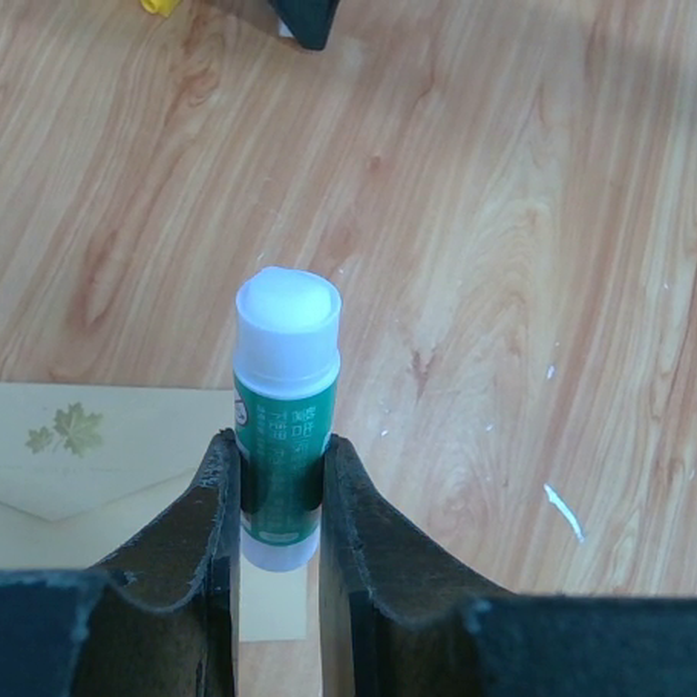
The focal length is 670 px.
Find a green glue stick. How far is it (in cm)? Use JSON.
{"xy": [288, 299], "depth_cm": 10.9}
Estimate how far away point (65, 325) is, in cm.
30.1
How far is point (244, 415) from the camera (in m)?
0.124
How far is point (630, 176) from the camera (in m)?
0.376
